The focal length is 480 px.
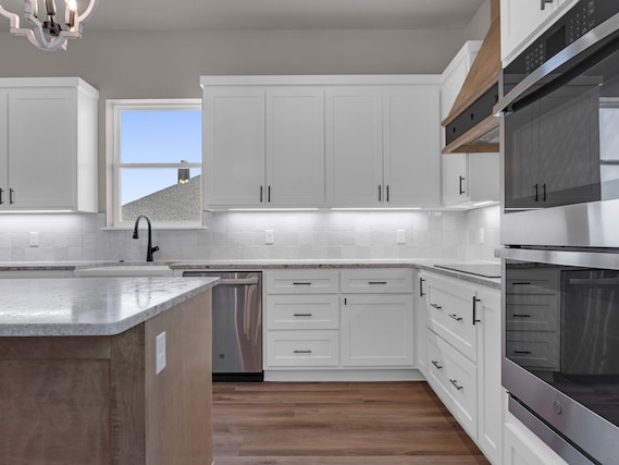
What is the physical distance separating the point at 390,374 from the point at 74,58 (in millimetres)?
3818

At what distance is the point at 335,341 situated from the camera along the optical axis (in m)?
3.61

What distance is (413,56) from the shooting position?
14.0ft

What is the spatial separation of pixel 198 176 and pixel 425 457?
10.0 ft

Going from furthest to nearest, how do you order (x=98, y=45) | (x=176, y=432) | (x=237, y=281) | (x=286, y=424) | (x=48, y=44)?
1. (x=98, y=45)
2. (x=237, y=281)
3. (x=286, y=424)
4. (x=48, y=44)
5. (x=176, y=432)

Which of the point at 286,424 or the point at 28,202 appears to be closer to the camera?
the point at 286,424

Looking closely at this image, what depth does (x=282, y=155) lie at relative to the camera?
3.91 meters

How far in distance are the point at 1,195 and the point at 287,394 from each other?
2.80 m

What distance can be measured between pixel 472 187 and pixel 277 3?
2.11m

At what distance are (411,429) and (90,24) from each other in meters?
4.07

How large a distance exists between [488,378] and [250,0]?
322cm

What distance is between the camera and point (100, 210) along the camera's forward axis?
4.30 metres

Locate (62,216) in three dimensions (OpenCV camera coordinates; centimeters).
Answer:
(-219, -14, 429)

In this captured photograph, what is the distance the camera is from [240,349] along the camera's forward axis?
359 cm

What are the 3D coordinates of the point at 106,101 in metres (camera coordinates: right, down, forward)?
(-1.80, -1.16, 4.29)

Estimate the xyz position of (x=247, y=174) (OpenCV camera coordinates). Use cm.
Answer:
(-50, -47, 391)

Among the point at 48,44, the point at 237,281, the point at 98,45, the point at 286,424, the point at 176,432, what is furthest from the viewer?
the point at 98,45

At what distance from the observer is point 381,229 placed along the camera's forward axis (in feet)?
14.0

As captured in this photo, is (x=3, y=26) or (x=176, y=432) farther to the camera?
(x=3, y=26)

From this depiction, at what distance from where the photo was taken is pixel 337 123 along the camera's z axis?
12.9 ft

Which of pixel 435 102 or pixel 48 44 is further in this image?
pixel 435 102

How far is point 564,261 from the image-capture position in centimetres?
104

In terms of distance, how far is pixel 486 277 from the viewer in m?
2.14
